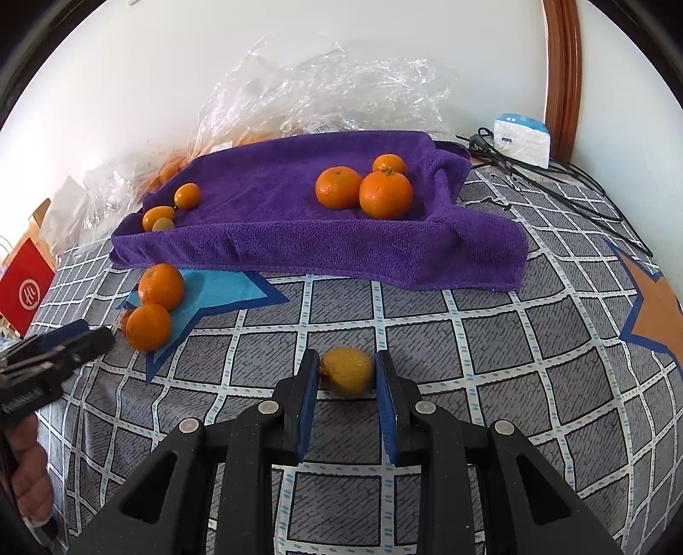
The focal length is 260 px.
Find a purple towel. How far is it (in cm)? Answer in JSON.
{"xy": [409, 255], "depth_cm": 14.3}
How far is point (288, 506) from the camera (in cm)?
8.0
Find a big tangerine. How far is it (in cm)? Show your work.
Location: (385, 191)
Edges: (359, 194), (413, 194)
Size in the image = 413 - 359 = 54 px
Real size ≈ 3.9 cm
Depth = focal length × real size / size in the image = 260 × 3.9 / 54 = 18.8 cm
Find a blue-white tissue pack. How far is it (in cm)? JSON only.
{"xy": [520, 137], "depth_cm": 26.1}
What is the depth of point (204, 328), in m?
0.153
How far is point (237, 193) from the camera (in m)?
0.267
